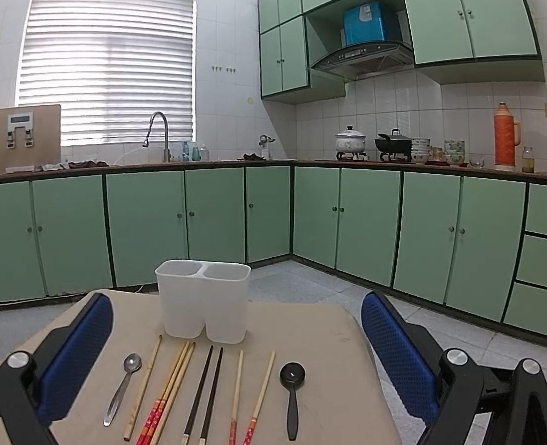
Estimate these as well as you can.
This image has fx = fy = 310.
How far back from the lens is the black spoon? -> 0.37 m
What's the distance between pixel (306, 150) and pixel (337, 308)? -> 2.49 m
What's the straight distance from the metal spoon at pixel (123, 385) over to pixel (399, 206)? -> 1.62 m
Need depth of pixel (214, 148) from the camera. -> 2.48 m
